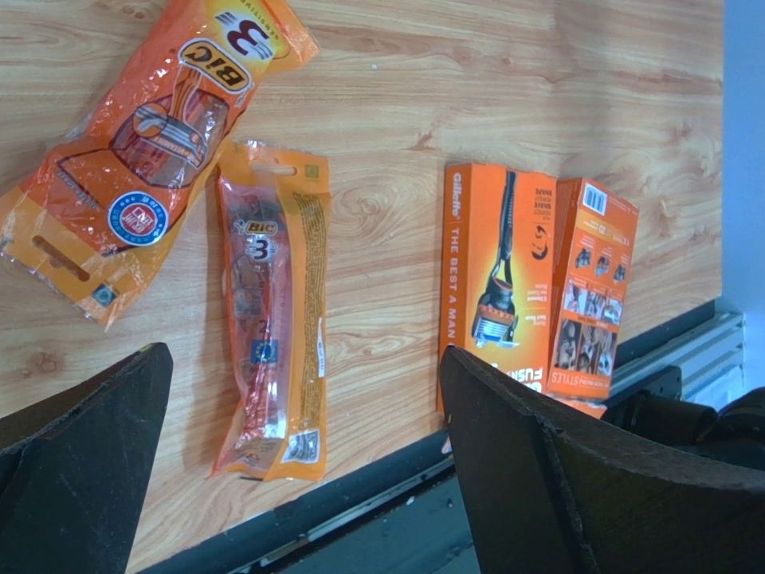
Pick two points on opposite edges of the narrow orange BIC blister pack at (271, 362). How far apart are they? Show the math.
True span ~ 17.9 cm
Endpoints: (269, 479), (275, 148)
Apparent span = sqrt((275 - 269)**2 + (479 - 148)**2) = 331 px
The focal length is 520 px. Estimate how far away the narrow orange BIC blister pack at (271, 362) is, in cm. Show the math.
Depth = focal length * true span / apparent span = 520 * 17.9 / 331 = 28.1 cm
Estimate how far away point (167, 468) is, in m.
0.265
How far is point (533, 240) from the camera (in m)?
0.384
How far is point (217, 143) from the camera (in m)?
0.240
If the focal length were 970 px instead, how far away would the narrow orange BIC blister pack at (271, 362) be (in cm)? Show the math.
Depth = focal length * true span / apparent span = 970 * 17.9 / 331 = 52.5 cm
